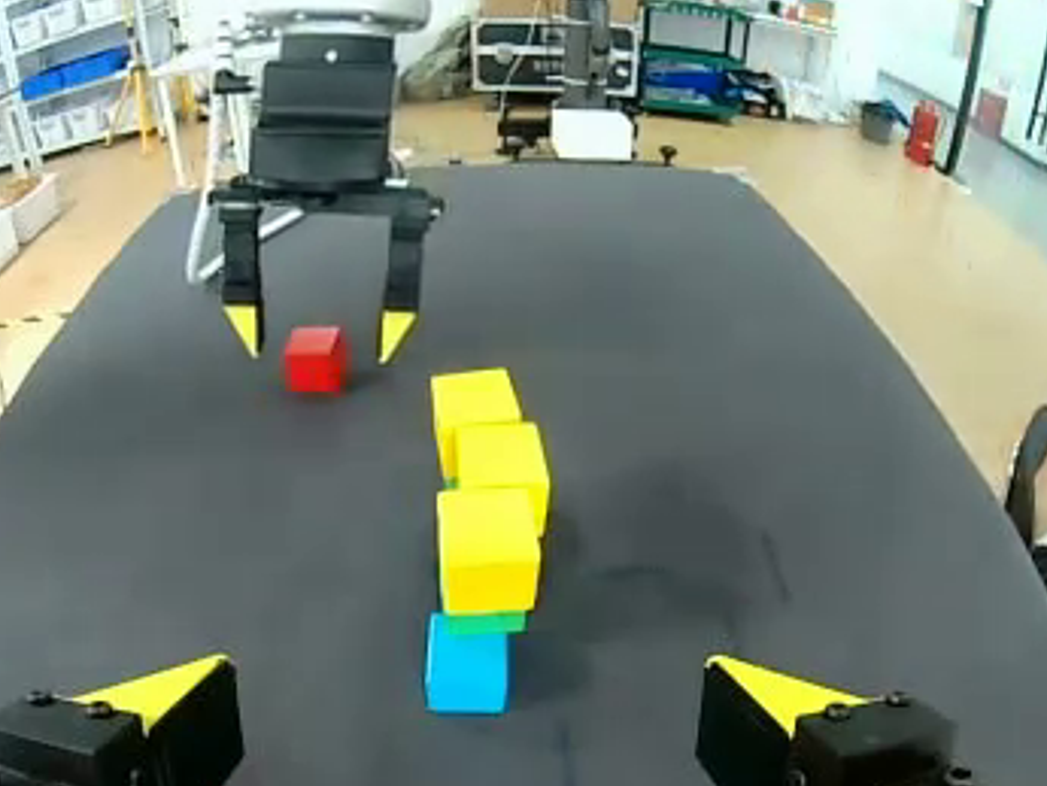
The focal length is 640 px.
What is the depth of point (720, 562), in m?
0.295
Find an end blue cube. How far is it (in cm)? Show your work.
Pixel: (462, 663)
Edges: (426, 663), (508, 663)
Apparent size = 508 - 426 = 82 px
Real size: about 3.0 cm
Depth = focal length * real size / apparent size = 640 * 3.0 / 82 = 23.4 cm
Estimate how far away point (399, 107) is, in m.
3.518
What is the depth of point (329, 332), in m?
0.382
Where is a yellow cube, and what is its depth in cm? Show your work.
Pixel: (490, 547)
Edges: (488, 490), (488, 611)
Apparent size = 611 - 490 = 121 px
Real size: about 3.9 cm
Depth = focal length * real size / apparent size = 640 * 3.9 / 121 = 20.6 cm
